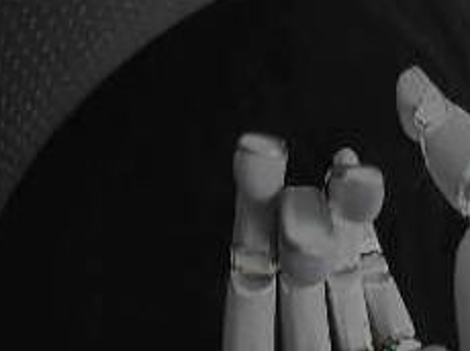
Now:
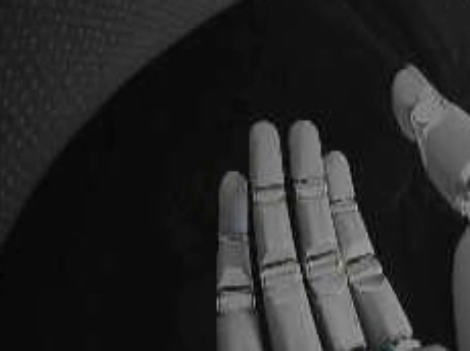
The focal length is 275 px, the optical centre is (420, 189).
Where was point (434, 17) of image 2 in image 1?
[468, 12]
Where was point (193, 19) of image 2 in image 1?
out of view
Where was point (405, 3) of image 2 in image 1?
out of view
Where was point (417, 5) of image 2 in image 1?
out of view
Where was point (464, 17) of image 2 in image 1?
out of view
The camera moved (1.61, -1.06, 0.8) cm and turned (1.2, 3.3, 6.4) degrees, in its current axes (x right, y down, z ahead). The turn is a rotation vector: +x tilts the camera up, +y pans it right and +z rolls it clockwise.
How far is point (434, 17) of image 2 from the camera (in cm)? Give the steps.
Same point in image 1: (468, 12)
Lens distortion: too large to triangulate
Estimated depth ≈ 111.7 cm
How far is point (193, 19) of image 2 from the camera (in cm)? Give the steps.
Same point in image 1: out of view, so can't triangulate
Estimated depth ≈ 20.6 cm
